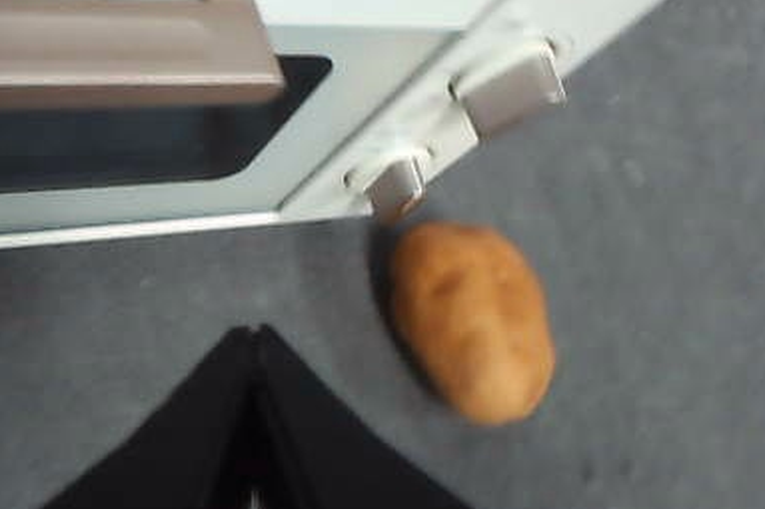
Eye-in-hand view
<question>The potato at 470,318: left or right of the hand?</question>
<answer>Right, judging by the image.</answer>
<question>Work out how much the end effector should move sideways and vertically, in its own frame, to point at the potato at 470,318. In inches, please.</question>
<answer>Shift 3.7 inches right and 5.0 inches down.</answer>
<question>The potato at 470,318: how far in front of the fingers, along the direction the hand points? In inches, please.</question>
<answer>9.6 inches along the approach axis.</answer>
